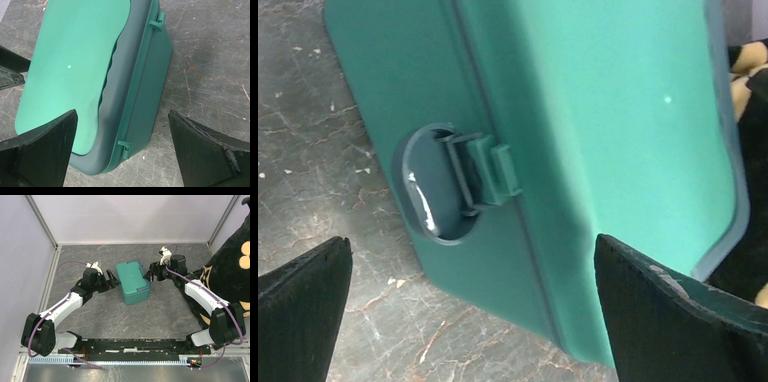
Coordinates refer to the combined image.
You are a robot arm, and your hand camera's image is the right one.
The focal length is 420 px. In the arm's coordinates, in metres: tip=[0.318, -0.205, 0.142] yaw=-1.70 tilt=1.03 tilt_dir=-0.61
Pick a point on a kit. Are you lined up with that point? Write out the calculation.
Kit: at (602, 86)
Where the gripper would land if it went straight down: (445, 241)
Error right in the picture ≈ 0.043 m
Error up in the picture ≈ 0.058 m
Picture right, in the arm's axes = (cos(yaw), sin(yaw)) = (cos(-1.70), sin(-1.70)) = (-0.129, -0.992)
Picture up, in the arm's axes = (-sin(yaw), cos(yaw)) = (0.992, -0.129)
Move = error right × picture right + error up × picture up = 0.043 × (-0.129, -0.992) + 0.058 × (0.992, -0.129) = (0.052, -0.050) m
New position = tip + move = (0.318, -0.205) + (0.052, -0.050) = (0.370, -0.255) m
Distance to move = √(0.052² + (-0.050)²) = 0.072 m
Lined up (within 0.02 m)? 0.072 ≥ 0.02, so no
